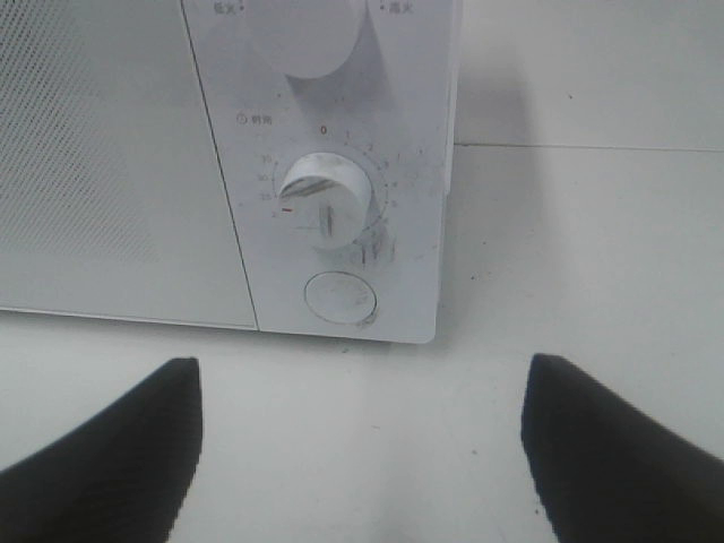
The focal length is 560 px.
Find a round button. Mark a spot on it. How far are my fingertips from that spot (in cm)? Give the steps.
Where the fingertips would meet: pixel (363, 396), depth ≈ 12.0 cm
Round button: pixel (341, 299), depth ≈ 27.6 cm
Forward = object depth − fingertip depth = 27.6 − 12.0 = 15.6 cm
Right of the fingertips ≈ -1.1 cm
Down from the fingertips ≈ -0.7 cm
Distance = √(forward² + right² + down²) = √(15.6² + (-1.1)² + (-0.7)²) = 15.7 cm
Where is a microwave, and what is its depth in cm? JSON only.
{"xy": [227, 163], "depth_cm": 23.6}
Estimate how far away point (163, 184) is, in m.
0.249
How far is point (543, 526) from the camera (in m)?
0.233
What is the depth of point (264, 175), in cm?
23.7
